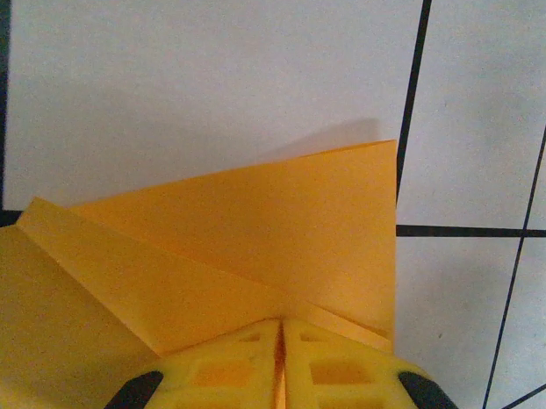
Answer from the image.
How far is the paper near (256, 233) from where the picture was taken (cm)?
8.1cm
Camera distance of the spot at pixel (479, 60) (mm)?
123mm
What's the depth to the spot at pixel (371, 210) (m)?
0.101m
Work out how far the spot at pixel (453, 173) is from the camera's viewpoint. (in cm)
12.6cm
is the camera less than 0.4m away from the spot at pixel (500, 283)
yep
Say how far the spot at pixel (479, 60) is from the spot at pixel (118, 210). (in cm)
12.9cm
